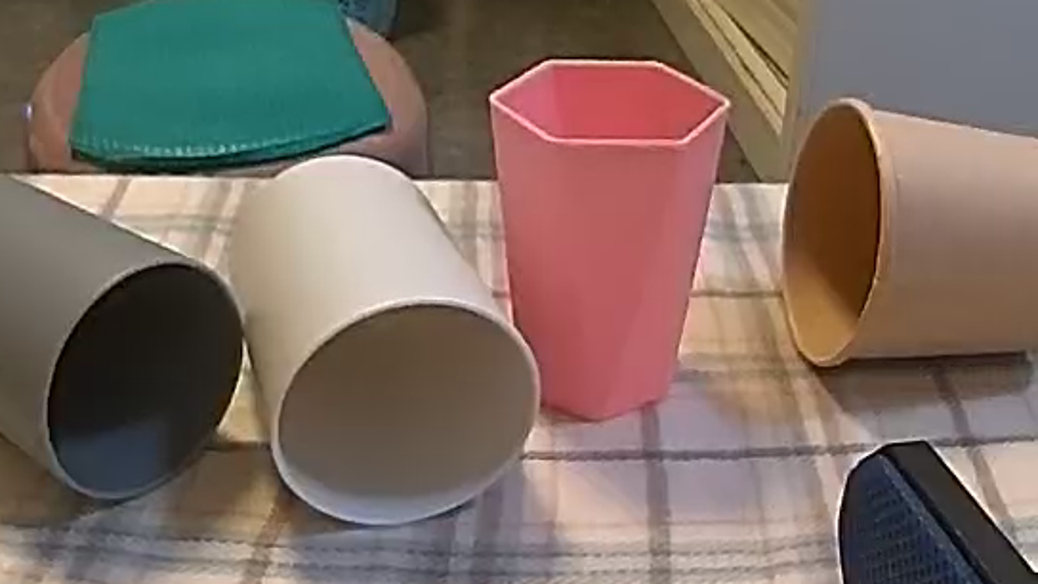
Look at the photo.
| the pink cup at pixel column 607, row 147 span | 4.3 in. |
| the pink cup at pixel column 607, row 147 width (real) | 2.2 in. |
